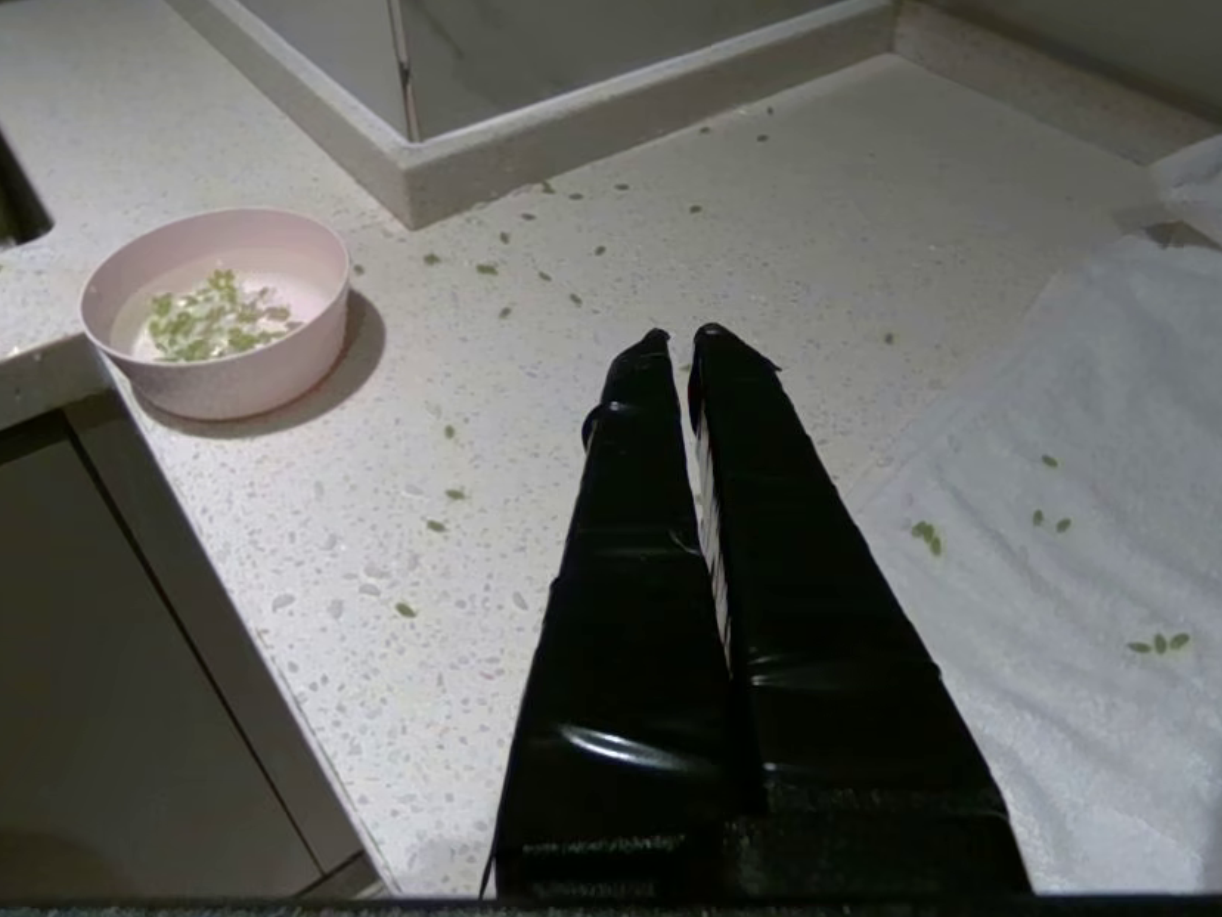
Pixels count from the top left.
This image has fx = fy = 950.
depth reading for the pale pink bowl ... 19.2 in
the pale pink bowl width estimate ... 4.7 in
